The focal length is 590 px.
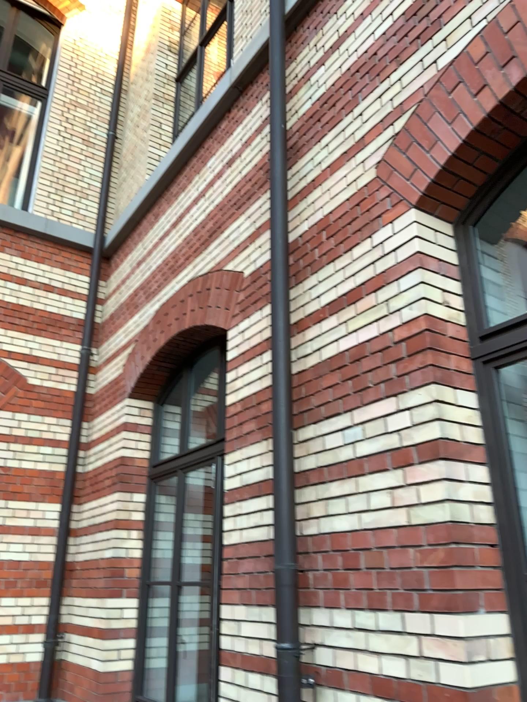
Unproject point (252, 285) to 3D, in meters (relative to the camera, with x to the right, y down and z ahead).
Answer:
(-0.06, -0.34, 3.43)

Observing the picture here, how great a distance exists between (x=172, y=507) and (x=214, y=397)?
127 centimetres

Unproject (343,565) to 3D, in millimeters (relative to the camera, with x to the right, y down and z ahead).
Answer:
(317, 869, 2297)

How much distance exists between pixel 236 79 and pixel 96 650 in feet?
14.0

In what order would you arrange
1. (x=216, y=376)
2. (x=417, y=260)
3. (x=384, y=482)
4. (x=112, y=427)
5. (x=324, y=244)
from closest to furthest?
(x=384, y=482)
(x=417, y=260)
(x=324, y=244)
(x=216, y=376)
(x=112, y=427)

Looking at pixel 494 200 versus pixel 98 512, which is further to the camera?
pixel 98 512

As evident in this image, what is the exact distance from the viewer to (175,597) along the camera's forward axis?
4.48 meters

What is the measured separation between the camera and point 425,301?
7.77 ft

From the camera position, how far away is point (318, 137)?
3.19 meters

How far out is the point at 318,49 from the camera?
3.39 metres

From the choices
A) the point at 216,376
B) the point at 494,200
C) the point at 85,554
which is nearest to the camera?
the point at 494,200

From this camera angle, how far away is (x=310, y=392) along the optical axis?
8.90ft

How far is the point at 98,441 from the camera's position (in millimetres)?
4777

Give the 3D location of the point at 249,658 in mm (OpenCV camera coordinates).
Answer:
(-58, 1453, 2703)

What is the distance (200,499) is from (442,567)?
7.54 feet

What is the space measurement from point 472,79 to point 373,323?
41.0 inches

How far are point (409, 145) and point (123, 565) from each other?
12.0ft

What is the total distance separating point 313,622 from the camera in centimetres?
237

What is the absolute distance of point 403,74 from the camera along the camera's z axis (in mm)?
2678

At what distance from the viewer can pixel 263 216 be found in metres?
3.48

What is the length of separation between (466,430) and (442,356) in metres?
0.31

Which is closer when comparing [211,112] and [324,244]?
[324,244]

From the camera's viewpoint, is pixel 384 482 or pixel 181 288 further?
pixel 181 288
